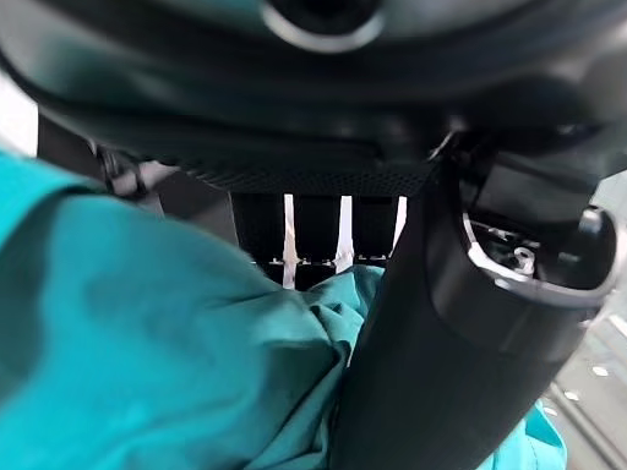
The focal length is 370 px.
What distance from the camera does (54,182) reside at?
0.10 m

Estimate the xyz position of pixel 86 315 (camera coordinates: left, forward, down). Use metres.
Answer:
(0.057, 0.100, 0.021)

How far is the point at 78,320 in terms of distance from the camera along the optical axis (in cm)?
9.9

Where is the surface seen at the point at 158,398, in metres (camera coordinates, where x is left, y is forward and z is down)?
(0.038, 0.093, 0.040)

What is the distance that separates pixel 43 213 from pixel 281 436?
8.1cm

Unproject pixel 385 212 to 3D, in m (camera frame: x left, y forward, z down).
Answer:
(-0.029, 0.146, -0.009)

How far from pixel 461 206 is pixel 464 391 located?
0.04 meters

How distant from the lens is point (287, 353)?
0.10 m

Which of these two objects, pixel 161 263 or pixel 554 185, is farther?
pixel 161 263

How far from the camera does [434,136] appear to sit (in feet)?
0.20

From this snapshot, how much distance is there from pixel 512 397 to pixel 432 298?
0.03 metres

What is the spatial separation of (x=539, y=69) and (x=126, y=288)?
0.10 meters

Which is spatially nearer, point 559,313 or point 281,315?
point 559,313

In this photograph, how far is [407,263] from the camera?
0.07m

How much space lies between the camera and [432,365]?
69 millimetres

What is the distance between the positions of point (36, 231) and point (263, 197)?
65 mm

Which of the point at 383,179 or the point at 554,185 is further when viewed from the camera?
the point at 383,179

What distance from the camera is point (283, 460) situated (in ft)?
0.30

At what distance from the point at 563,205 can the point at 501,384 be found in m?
0.04

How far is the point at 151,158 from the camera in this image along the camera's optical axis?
7.7cm

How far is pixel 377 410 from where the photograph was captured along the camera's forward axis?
7.9 centimetres
